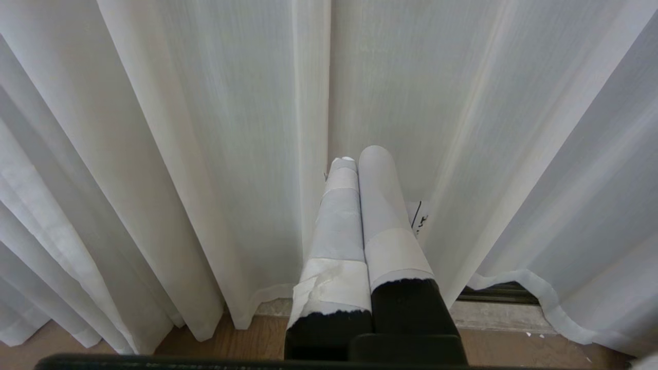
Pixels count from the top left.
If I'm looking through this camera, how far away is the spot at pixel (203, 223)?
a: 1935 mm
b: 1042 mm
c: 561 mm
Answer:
c: 561 mm
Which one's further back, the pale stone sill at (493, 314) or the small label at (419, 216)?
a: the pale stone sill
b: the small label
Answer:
a: the pale stone sill
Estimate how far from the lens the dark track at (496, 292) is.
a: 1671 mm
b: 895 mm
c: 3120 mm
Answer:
b: 895 mm
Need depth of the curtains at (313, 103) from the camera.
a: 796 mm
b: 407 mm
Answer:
b: 407 mm
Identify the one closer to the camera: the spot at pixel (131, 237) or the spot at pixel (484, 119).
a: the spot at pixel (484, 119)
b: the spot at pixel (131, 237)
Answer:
a: the spot at pixel (484, 119)
